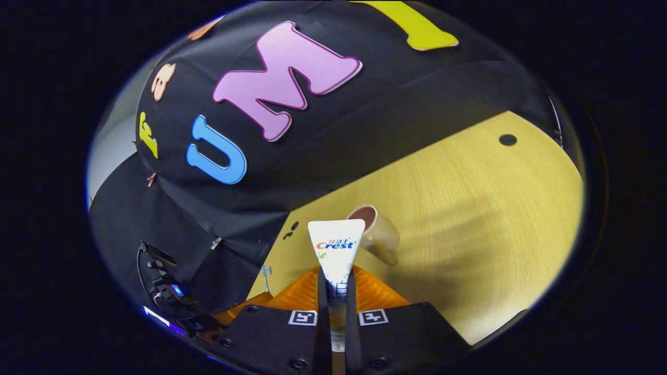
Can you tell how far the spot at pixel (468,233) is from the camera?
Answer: ~19.5 cm
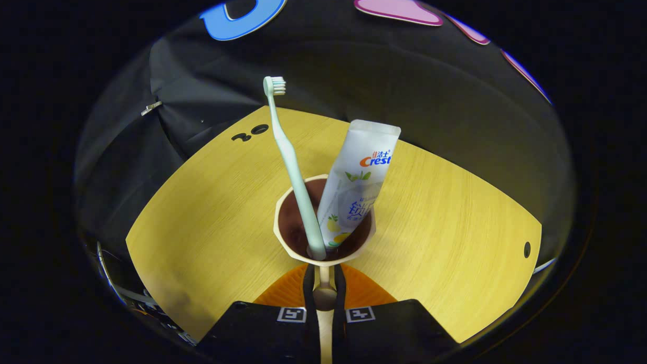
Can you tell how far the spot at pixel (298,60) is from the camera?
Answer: ~26.4 cm
